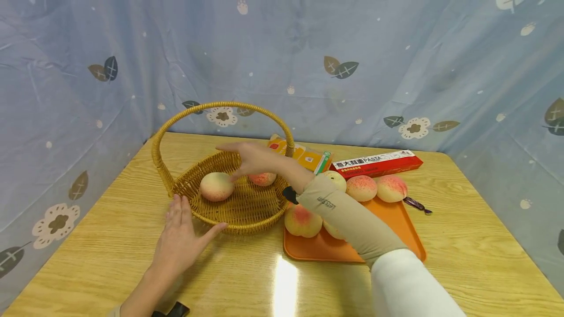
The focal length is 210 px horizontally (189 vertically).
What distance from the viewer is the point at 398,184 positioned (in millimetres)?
491

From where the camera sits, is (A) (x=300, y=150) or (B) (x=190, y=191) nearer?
(B) (x=190, y=191)

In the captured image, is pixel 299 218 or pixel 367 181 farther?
pixel 367 181

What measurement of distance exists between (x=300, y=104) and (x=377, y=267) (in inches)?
19.03

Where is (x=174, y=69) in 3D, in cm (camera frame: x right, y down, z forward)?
(-28.6, -26.6, 55.0)

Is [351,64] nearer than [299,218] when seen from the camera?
No

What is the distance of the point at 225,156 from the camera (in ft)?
1.77

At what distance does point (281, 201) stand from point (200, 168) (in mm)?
219

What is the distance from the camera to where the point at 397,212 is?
510 mm

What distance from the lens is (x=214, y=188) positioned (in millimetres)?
451

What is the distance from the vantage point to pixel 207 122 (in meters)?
0.67

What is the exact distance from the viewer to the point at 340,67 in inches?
20.50

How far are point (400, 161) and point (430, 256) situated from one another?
0.932ft

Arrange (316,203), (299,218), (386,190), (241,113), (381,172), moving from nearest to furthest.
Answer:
(316,203)
(299,218)
(386,190)
(381,172)
(241,113)

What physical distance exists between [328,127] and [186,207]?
0.49m

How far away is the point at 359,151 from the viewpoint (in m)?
0.68

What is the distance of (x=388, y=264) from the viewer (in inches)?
9.78

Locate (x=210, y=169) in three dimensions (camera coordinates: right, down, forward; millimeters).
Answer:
(-184, 30, 535)

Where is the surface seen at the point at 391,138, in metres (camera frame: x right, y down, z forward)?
(0.376, -0.075, 0.697)

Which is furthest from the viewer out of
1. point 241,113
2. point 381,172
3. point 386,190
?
point 241,113

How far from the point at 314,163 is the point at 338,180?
101 millimetres

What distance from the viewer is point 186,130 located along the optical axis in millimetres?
696

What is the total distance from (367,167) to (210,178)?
0.42 meters
